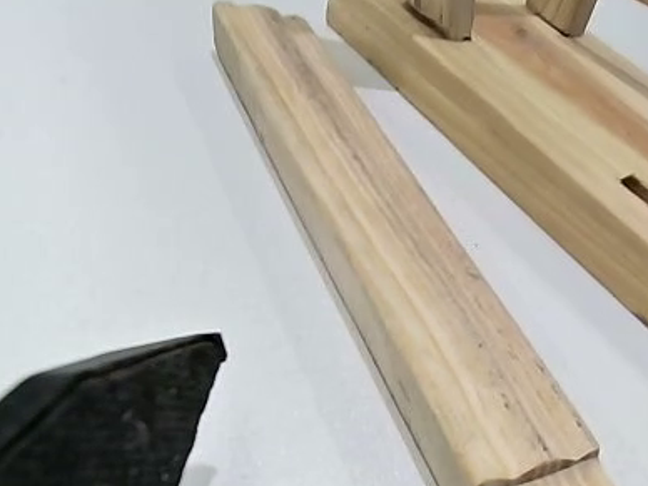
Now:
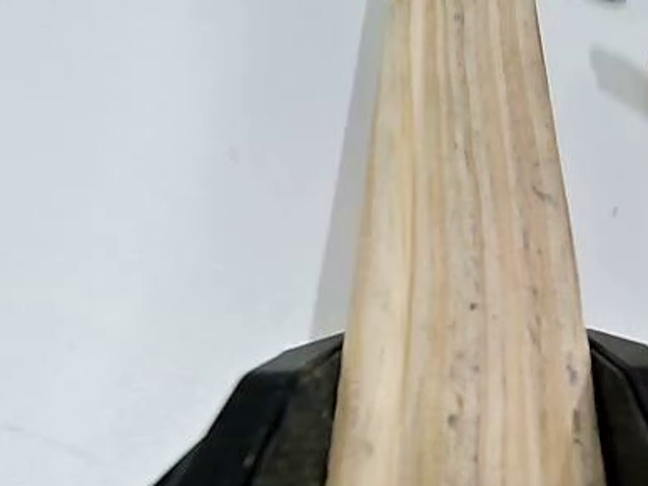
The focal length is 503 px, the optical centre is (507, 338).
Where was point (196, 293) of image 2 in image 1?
[24, 167]
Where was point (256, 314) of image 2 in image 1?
[76, 176]
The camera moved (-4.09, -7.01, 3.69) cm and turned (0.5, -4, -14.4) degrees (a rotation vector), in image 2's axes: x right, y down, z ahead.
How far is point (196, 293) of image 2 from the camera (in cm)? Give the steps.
Match in image 1: (24, 167)
Lens distortion: small
Corrected for the turn = (24, 167) rotated by (-0.5, 4, 14.4) degrees = (141, 78)
Disparity in y = 78 − 293 = -215 px
Pixels from centre = 78 − 338 = -260 px
Depth = (focal length × move down − pixels from centre × move ahead) / disparity = (503 × (-7.01) − (-260) × 3.69) / (-215) = (-3526.03 − (-959.4)) / (-215) = -2566.63 / (-215) = 11.9 cm
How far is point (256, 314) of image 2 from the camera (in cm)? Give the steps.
Match in image 1: (76, 176)
Lens distortion: small
Corrected for the turn = (76, 176) rotated by (-0.5, 4, 14.4) degrees = (184, 97)
Disparity in y = 97 − 314 = -217 px
Pixels from centre = 97 − 338 = -241 px
Depth = (focal length × move down − pixels from centre × move ahead) / disparity = (503 × (-7.01) − (-241) × 3.69) / (-217) = (-3526.03 − (-889.29)) / (-217) = -2636.74 / (-217) = 12.2 cm
